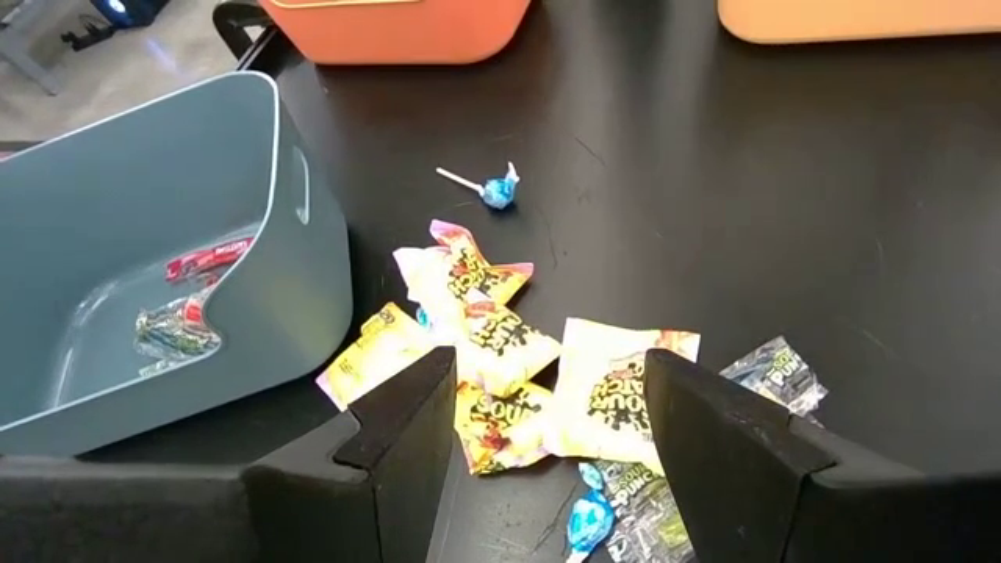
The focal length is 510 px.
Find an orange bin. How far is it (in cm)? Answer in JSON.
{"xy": [346, 32], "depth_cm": 47.2}
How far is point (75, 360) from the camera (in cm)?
39.4
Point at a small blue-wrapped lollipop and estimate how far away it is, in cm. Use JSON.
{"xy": [495, 193], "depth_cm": 36.4}
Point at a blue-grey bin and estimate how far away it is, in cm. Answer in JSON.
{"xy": [190, 174], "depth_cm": 37.6}
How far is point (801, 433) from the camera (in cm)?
6.8
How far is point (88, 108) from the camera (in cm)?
237.5
